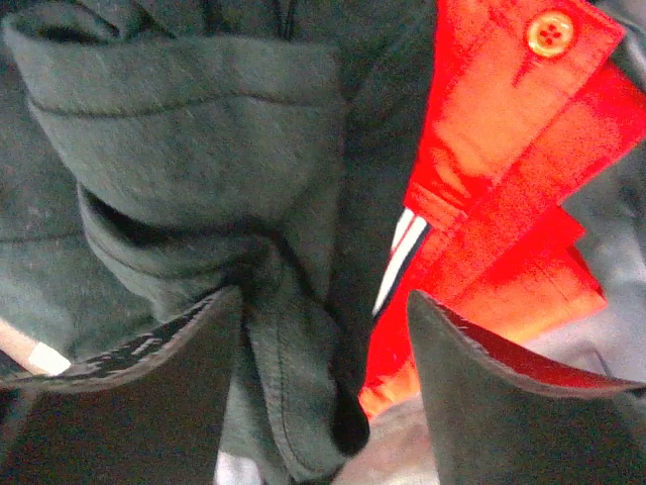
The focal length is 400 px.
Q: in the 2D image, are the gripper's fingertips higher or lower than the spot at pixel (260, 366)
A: higher
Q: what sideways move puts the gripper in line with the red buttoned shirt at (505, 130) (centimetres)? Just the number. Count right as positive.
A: 6.9
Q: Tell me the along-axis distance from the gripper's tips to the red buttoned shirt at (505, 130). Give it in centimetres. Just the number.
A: 4.8
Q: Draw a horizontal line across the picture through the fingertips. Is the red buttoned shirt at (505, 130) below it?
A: no
